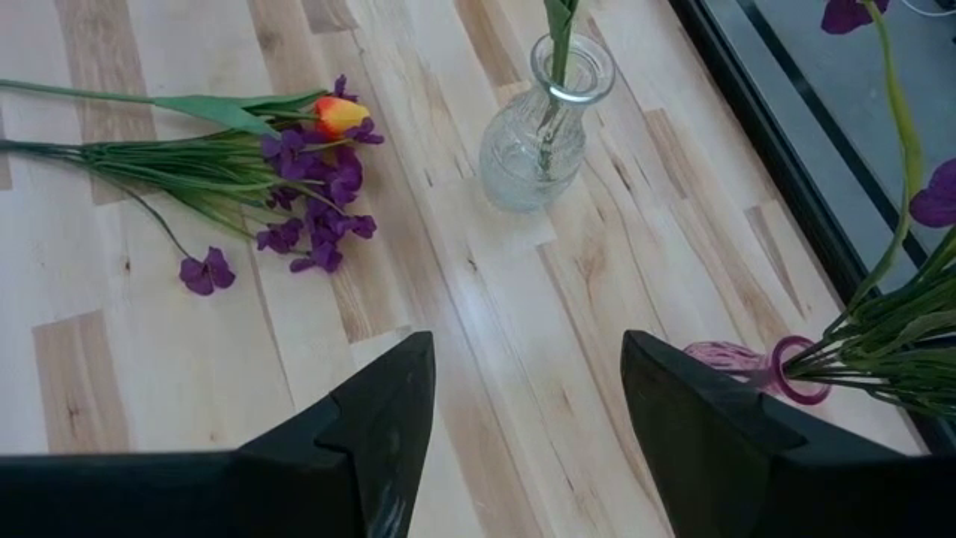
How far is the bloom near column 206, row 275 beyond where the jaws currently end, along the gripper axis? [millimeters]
205 millimeters
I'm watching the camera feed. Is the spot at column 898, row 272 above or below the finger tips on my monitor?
above
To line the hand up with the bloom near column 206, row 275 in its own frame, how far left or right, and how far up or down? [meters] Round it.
0.20 meters left, then 0.06 meters down
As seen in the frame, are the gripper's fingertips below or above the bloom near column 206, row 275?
below
